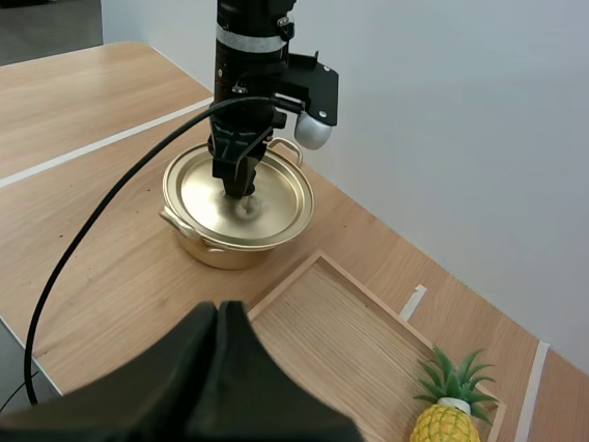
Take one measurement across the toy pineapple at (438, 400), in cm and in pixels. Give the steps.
Actual size ≈ 5.9 cm
Endpoints: (416, 397), (478, 406)
Size in the image = √((478 - 416)² + (406 - 397)²) = 63 px
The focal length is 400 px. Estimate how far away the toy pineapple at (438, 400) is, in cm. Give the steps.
Depth = focal length × actual size / size in the image = 400 × 5.9 / 63 = 37.5 cm
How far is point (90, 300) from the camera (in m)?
0.401
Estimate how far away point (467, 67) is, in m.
0.439
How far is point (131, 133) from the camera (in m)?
0.582
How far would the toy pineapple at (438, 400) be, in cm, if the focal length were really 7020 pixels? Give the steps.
Depth = focal length × actual size / size in the image = 7020 × 5.9 / 63 = 657.4 cm
